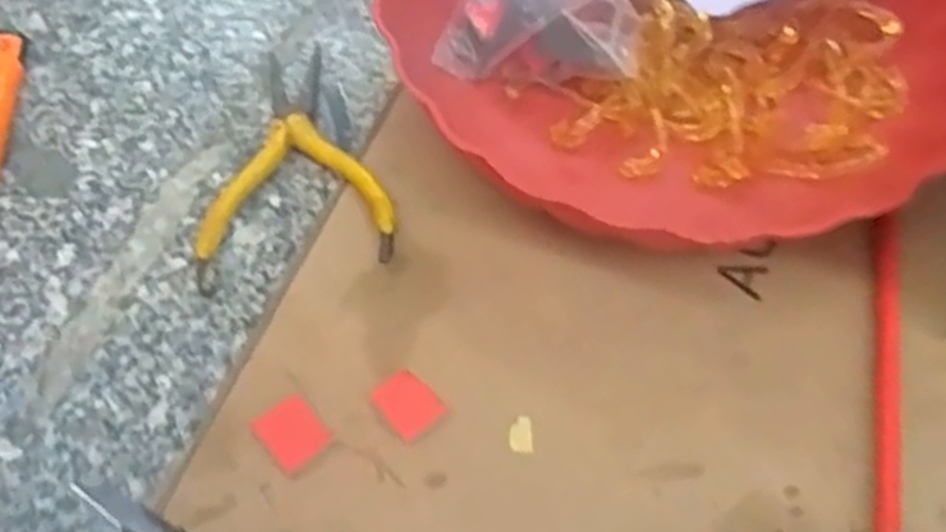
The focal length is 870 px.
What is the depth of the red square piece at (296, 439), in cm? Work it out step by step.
Edge pixels: (274, 406), (313, 459)
Physical span parallel to the image plane ≈ 2.3 cm
Apparent span = √((313 − 274)² + (459 − 406)²) = 66 px
Depth = focal length × physical span / apparent span = 870 × 2.3 / 66 = 30.3 cm
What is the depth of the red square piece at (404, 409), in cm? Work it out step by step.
Edge pixels: (385, 380), (428, 429)
Physical span parallel to the image plane ≈ 2.3 cm
Apparent span = √((428 − 385)² + (429 − 380)²) = 65 px
Depth = focal length × physical span / apparent span = 870 × 2.3 / 65 = 30.8 cm
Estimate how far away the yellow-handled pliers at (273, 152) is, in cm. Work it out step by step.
Edge pixels: (318, 47), (205, 294)
Physical span parallel to the image plane ≈ 11.2 cm
Apparent span = √((318 − 205)² + (294 − 47)²) = 272 px
Depth = focal length × physical span / apparent span = 870 × 11.2 / 272 = 35.8 cm
